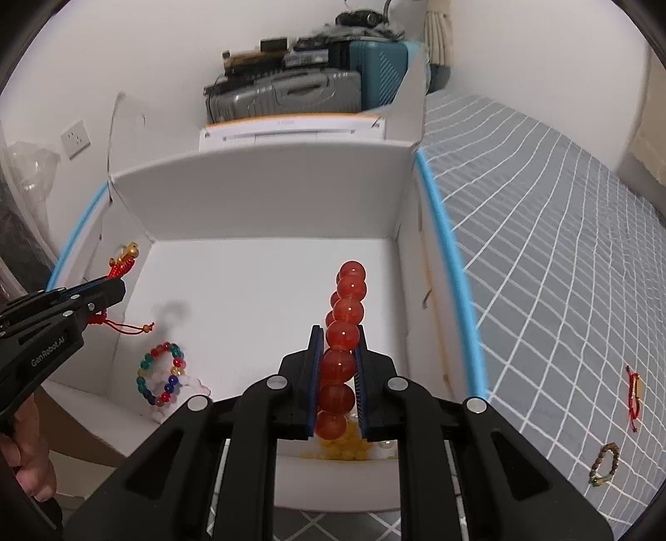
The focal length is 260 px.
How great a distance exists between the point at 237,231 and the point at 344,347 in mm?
226

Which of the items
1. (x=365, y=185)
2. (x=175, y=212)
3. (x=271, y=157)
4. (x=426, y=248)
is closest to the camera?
(x=426, y=248)

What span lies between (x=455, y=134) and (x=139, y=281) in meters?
0.767

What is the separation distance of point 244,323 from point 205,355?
50 mm

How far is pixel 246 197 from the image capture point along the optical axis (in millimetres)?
236

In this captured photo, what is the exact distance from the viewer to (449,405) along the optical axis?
0.069 meters

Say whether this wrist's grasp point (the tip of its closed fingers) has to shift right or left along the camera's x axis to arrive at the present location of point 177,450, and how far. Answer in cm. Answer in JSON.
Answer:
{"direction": "left", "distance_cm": 4.6}

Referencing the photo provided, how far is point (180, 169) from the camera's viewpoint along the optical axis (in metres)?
0.200

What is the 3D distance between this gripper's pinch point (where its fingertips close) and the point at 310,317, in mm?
108

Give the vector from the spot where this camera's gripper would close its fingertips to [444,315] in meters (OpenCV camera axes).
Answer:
(0.056, -0.012, 0.001)

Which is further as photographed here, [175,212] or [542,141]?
[542,141]

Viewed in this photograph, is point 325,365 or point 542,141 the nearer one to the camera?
point 325,365

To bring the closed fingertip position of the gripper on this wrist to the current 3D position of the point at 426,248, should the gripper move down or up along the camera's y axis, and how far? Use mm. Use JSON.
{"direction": "up", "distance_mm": 52}

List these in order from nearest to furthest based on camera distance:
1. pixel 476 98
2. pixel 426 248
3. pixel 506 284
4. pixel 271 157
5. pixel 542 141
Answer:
1. pixel 426 248
2. pixel 271 157
3. pixel 506 284
4. pixel 542 141
5. pixel 476 98

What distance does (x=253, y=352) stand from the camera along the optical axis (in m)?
0.213

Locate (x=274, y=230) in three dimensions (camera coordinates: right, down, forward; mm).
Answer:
(-73, -45, 276)

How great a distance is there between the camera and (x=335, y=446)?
0.549ft

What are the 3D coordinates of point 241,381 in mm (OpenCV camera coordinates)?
(-86, 96, 197)

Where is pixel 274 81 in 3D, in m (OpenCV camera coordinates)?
(-0.175, -0.509, 0.535)

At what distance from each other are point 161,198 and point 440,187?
0.416 meters

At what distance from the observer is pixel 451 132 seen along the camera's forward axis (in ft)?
1.931

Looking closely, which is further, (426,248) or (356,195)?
(356,195)

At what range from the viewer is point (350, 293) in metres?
0.121

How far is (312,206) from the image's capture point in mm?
246

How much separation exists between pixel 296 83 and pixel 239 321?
25.27 inches

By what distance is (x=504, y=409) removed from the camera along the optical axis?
0.174 metres

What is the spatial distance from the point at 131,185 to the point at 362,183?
0.256 m
